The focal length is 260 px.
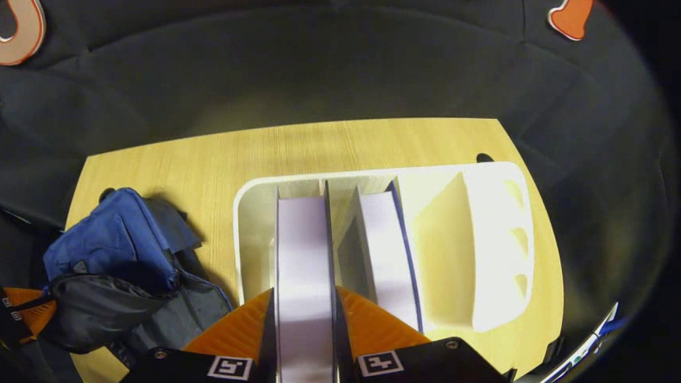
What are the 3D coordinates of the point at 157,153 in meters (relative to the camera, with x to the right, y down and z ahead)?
(-0.390, -0.094, 0.434)

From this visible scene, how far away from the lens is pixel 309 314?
0.379ft

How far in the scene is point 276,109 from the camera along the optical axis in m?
0.419

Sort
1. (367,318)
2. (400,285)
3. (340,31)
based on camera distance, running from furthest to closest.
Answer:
(340,31) > (400,285) > (367,318)

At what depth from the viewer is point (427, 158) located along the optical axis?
19.59 inches

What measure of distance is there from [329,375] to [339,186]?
19.0 centimetres

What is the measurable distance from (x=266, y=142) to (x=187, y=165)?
0.173 meters

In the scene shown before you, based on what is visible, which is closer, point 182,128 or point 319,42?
point 319,42

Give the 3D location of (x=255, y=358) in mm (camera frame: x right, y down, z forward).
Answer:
(-27, 69, 69)

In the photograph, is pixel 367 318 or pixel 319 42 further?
pixel 319 42

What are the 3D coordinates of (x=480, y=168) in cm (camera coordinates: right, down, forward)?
(17.1, -3.0, 27.2)

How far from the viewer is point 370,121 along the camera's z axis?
1.725 ft

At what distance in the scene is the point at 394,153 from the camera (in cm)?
49.6

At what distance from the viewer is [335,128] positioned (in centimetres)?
50.9

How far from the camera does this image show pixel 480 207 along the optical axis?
264 mm

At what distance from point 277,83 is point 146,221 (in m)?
0.307

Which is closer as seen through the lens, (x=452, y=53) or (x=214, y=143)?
(x=452, y=53)

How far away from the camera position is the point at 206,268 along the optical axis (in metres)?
0.352

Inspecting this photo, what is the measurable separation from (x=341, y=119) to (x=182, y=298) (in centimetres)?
45.5

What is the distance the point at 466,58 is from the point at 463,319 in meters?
0.425

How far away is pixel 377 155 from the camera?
1.606 feet

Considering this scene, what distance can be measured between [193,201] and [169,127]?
17.2cm

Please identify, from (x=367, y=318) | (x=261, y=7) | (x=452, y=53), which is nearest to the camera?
(x=367, y=318)
